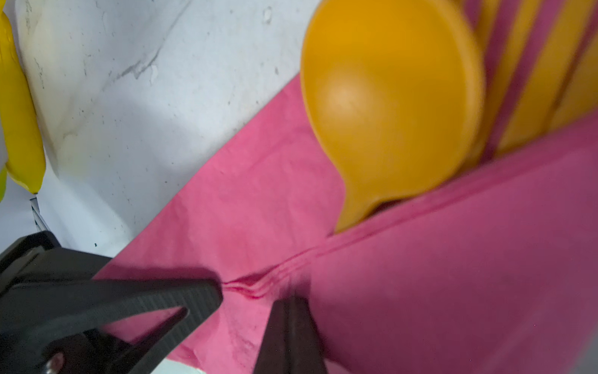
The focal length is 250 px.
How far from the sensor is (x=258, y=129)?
3.41 inches

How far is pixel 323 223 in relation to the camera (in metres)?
0.08

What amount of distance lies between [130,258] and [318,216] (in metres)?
0.09

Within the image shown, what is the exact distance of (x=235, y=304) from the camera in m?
0.12

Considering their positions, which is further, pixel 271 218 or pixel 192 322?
pixel 192 322

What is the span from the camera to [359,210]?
0.235 ft

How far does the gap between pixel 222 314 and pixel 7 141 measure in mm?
312

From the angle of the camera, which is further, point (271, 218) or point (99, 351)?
point (99, 351)

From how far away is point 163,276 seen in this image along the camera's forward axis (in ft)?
0.38

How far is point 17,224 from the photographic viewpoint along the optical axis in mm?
451

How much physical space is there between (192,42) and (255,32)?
3.5 cm

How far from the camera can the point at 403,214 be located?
6.6cm

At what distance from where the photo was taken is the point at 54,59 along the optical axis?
0.648 feet

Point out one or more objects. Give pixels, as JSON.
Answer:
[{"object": "spoon", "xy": [391, 77]}]

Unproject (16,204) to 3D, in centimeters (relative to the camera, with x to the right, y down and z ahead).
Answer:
(-51.1, 3.0, 43.7)

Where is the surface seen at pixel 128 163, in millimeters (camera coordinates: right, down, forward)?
(-112, -15, 160)

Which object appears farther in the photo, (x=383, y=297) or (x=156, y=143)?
(x=156, y=143)

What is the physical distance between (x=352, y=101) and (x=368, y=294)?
51 millimetres
